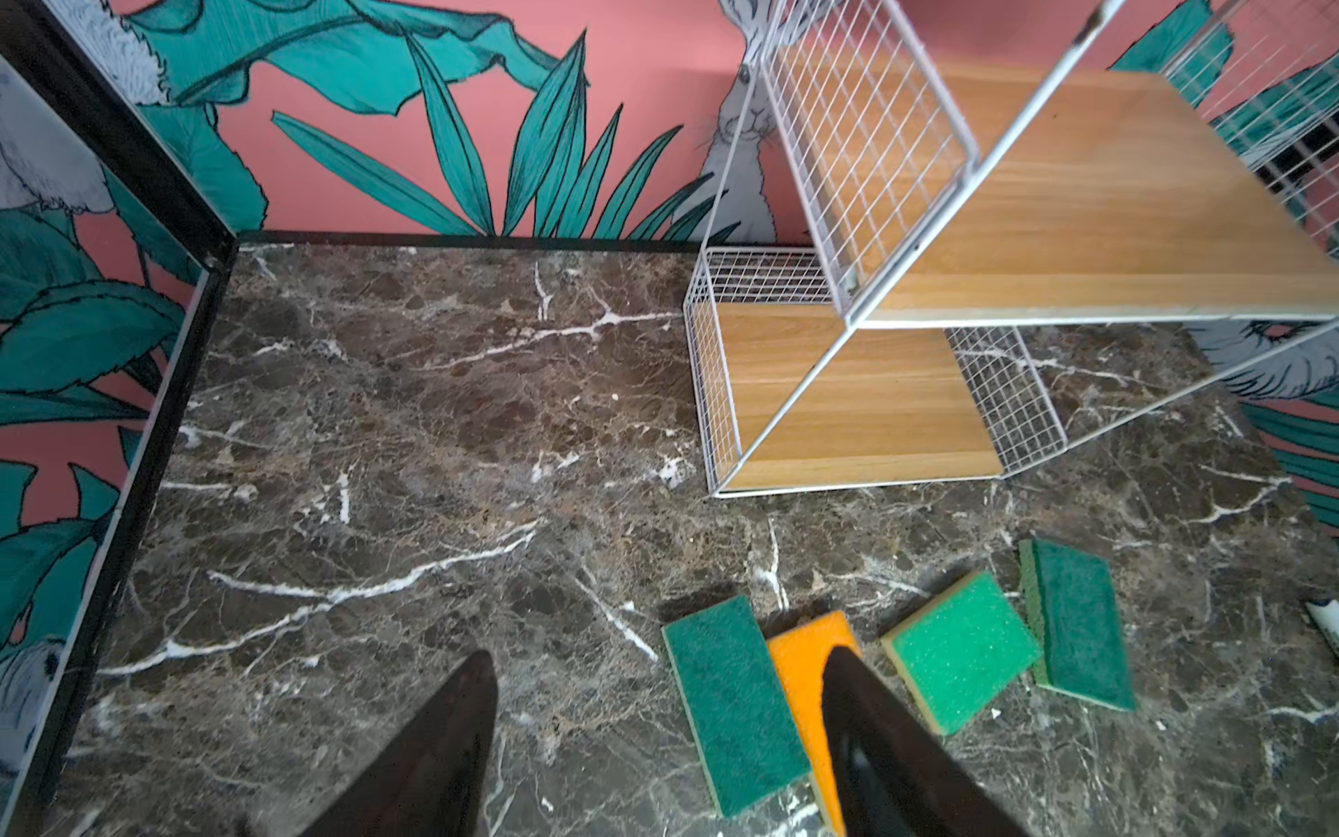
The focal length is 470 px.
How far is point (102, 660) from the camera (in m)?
0.311
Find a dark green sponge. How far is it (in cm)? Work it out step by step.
Position in the image: (750, 748)
Opposite edges: (690, 722), (782, 689)
Size in pixels = sqrt((782 - 690)^2 + (722 - 689)^2) = 98 px
True size ≈ 7.1 cm
Depth = focal length * true size / size in pixels = 470 * 7.1 / 98 = 34.1 cm
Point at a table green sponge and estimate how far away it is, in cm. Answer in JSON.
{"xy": [964, 646], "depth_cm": 37.6}
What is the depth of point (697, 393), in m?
0.461
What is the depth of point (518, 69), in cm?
39.6
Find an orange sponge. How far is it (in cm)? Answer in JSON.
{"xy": [802, 649], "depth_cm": 35.8}
